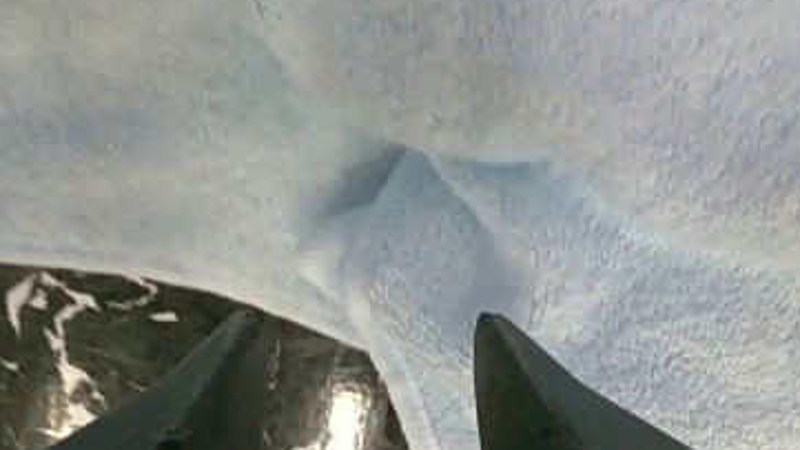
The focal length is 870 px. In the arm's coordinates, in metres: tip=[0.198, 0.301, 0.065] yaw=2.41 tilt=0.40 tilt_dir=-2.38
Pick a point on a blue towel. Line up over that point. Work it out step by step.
Blue towel: at (632, 21)
Where the gripper would land: (363, 208)
Error right in the picture ≈ 0.053 m
Error up in the picture ≈ 0.044 m
Picture right, in the arm's axes = (cos(yaw), sin(yaw)) = (cos(2.41), sin(2.41)) = (-0.744, 0.668)
Picture up, in the arm's axes = (-sin(yaw), cos(yaw)) = (-0.668, -0.744)
Move = error right × picture right + error up × picture up = 0.053 × (-0.744, 0.668) + 0.044 × (-0.668, -0.744) = (-0.069, 0.003) m
New position = tip + move = (0.198, 0.301) + (-0.069, 0.003) = (0.129, 0.304) m
Length of the move = √((-0.069)² + 0.003²) = 0.069 m
Lined up before moving (within 0.02 m)? 0.069 ≥ 0.02, so no
